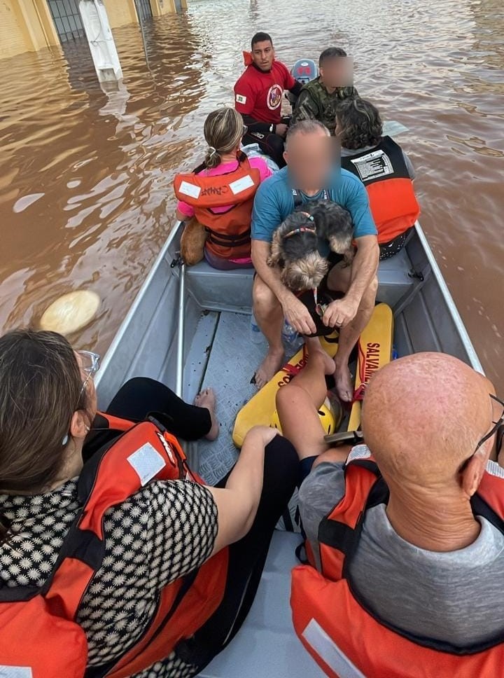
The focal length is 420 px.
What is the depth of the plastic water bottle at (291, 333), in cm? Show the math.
Endpoints: (286, 321), (289, 344)
True size ~ 14.0 cm
Size in the image = sqrt((289 - 286)**2 + (344 - 321)**2) = 23 px
Depth = focal length * true size / size in the image = 420 * 14.0 / 23 = 255.7 cm
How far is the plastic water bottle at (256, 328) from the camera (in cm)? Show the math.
Endpoints: (252, 312), (258, 345)
True size ~ 22.2 cm
Size in the image = sqrt((258 - 252)**2 + (345 - 312)**2) = 34 px
Depth = focal length * true size / size in the image = 420 * 22.2 / 34 = 274.2 cm
